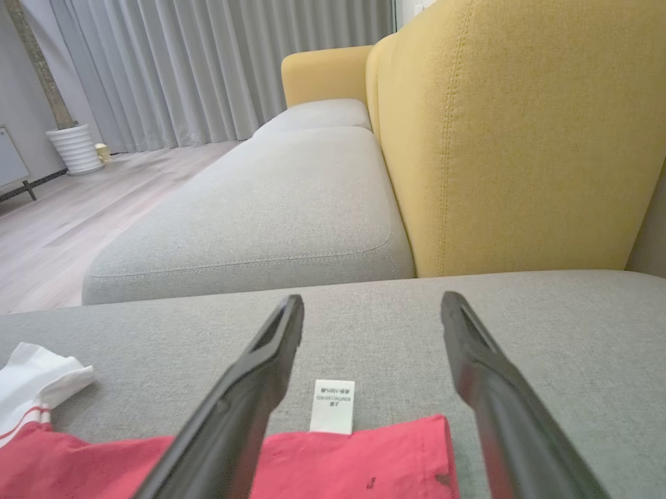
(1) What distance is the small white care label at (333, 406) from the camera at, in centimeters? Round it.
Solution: 21
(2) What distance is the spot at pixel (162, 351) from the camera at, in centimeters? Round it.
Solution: 31
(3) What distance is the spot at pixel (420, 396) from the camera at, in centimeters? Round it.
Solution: 22
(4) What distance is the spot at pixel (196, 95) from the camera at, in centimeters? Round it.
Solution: 352
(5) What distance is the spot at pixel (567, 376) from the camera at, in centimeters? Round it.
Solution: 22
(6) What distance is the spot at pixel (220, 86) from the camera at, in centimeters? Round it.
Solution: 347
